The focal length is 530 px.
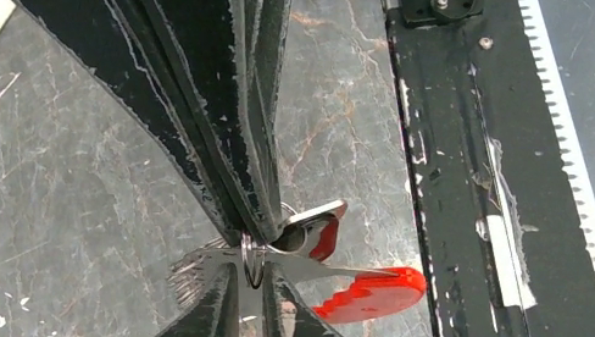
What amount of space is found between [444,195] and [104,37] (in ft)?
1.218

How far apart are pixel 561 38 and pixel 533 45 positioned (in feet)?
0.079

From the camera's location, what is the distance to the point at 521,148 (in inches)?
17.08

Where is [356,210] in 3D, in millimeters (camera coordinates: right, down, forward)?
(47, 35, 428)

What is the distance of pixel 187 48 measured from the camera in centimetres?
9.1

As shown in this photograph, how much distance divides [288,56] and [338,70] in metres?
0.049

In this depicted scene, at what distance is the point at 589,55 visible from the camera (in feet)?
1.522

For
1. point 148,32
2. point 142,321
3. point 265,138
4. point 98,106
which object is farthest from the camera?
point 98,106

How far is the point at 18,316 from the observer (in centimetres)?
41.7

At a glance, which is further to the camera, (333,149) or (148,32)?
(333,149)

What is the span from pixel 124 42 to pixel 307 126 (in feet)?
1.243

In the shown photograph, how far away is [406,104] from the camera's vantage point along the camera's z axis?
0.464 metres

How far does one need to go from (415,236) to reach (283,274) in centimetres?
29.6

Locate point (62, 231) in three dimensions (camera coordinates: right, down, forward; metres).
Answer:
(-0.208, 0.055, 0.447)

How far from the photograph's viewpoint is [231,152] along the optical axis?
0.108 meters

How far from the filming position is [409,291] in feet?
0.562

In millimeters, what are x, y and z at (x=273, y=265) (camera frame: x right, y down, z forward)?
(-7, 26, 138)

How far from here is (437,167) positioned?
0.436 m

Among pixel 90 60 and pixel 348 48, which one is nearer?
pixel 90 60

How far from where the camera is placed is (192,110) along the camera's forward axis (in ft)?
0.331

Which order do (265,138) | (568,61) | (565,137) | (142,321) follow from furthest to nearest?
1. (568,61)
2. (565,137)
3. (142,321)
4. (265,138)

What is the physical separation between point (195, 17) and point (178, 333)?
5.5 cm
